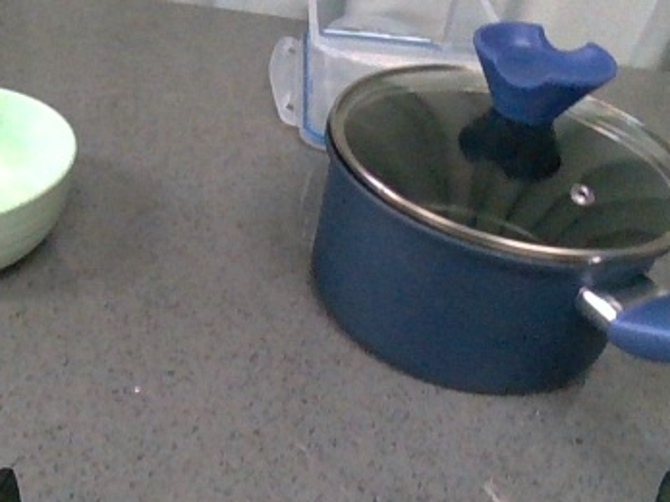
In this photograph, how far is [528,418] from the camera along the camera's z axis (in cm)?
35.2

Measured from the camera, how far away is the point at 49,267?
1.245 feet

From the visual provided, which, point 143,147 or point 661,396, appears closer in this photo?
point 661,396

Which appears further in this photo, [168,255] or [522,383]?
[168,255]

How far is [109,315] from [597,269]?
0.216 meters

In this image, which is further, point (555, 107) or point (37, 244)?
point (37, 244)

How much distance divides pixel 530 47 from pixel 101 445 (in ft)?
0.823

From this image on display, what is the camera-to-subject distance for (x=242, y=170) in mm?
488

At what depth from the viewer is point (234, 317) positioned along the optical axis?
1.223 ft

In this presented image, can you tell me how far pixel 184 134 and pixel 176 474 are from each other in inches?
11.00

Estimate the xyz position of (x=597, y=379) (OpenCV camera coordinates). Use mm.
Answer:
(126, 63, 381)

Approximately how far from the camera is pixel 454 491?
1.017 ft

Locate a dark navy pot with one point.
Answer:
(504, 234)

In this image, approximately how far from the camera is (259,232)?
1.427 ft

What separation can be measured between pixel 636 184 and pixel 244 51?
1.223ft

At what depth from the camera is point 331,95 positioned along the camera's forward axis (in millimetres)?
503

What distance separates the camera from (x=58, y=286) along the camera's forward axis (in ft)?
1.213

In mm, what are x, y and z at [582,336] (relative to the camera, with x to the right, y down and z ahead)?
(106, 38, 341)
